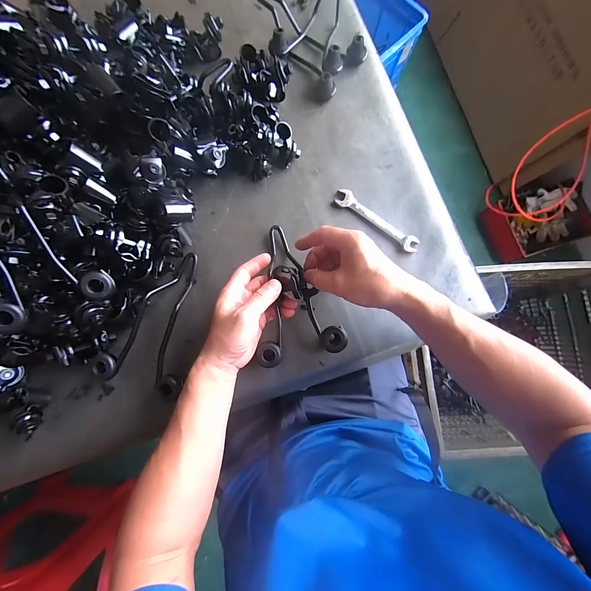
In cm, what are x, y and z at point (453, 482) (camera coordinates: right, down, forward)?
(62.4, 73.7, 105.3)

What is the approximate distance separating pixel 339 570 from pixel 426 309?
248mm

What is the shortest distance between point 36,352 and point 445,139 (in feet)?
5.362

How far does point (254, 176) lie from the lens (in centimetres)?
41.0

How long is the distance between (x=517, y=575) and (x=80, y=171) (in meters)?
0.561

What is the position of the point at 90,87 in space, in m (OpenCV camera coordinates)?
(-0.229, -0.233, 0.300)

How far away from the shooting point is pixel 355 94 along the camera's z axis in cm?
44.6

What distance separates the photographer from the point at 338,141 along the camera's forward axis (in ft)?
1.428

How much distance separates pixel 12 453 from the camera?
1.123 feet

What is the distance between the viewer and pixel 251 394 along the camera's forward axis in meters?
0.370

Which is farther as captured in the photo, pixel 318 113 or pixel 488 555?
pixel 318 113

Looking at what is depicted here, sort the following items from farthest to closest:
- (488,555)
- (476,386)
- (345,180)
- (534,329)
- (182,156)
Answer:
(534,329)
(345,180)
(182,156)
(476,386)
(488,555)

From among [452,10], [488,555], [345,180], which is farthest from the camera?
[452,10]

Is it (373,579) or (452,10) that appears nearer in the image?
(373,579)

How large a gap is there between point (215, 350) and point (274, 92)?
1.366 ft

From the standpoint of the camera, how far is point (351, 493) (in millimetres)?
317

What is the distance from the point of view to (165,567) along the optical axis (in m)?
0.246

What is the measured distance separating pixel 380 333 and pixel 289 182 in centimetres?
26.9

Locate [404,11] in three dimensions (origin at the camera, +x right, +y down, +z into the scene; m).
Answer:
(0.438, -1.142, 1.073)

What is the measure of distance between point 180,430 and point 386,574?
0.746ft

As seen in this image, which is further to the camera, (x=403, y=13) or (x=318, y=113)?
(x=403, y=13)

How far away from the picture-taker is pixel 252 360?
1.140 feet

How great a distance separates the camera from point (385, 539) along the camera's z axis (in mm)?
258
